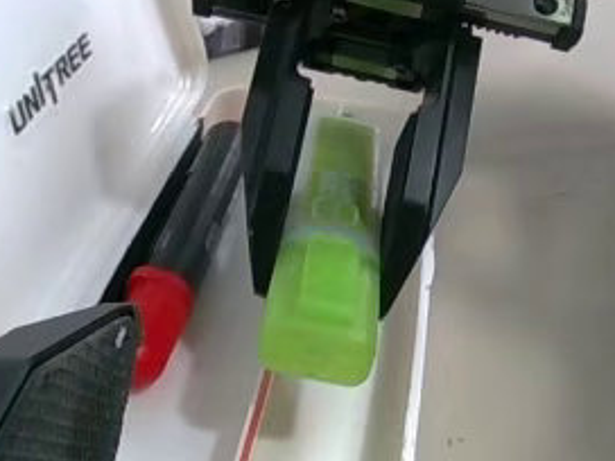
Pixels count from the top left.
Of the red marker at [170, 267] and the surface at [98, 340], which has the smaller depth?
Answer: surface at [98, 340]
How big is the depth gap between the surface at [184, 215] and the surface at [469, 412] (cm)?
Answer: 3.9
What's the range from the camera to the surface at [410, 190] (cm)?
Answer: 20.1
How far from the camera would you say the surface at [71, 331] is (cm)?
Answer: 8.8
Let me know the depth of the surface at [607, 154]. Give it in cm.
Answer: 32.7
does the camera sit more than 17 cm from the surface at [224, 351]
(yes/no)
Answer: Yes
How far does the surface at [184, 215] sit from the red marker at [170, 267] (cm)?
Answer: 2.4
From the surface at [410, 190], how far is the surface at [98, 340] (cm)?
Answer: 12.0
